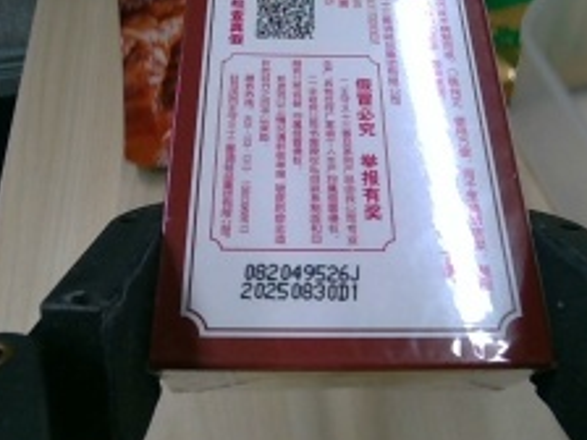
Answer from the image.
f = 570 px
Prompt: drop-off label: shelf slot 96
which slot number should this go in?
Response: slot 96

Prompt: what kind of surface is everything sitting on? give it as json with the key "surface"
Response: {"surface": "light wood-look tabletop"}

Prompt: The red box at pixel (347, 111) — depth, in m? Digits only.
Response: 0.094

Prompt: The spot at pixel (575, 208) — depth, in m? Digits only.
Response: 0.195

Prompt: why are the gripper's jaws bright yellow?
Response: they're not yellow, they're black

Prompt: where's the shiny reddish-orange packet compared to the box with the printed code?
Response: it's behind the box, off to the left.

